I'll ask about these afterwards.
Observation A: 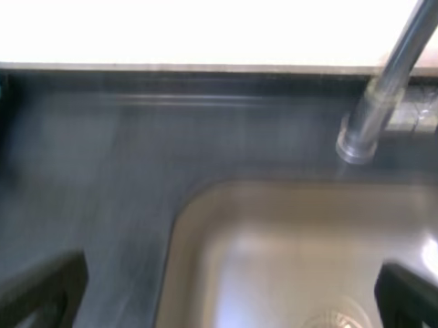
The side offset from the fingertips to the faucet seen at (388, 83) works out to fifteen centimetres to the right.
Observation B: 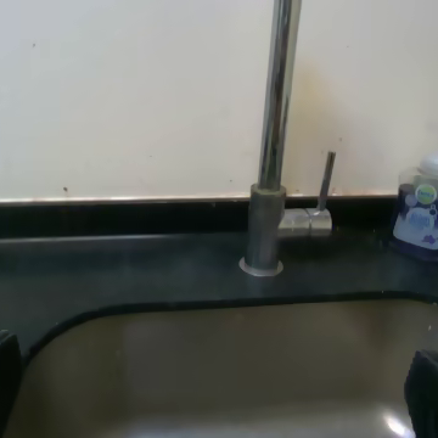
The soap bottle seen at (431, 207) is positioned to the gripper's right.
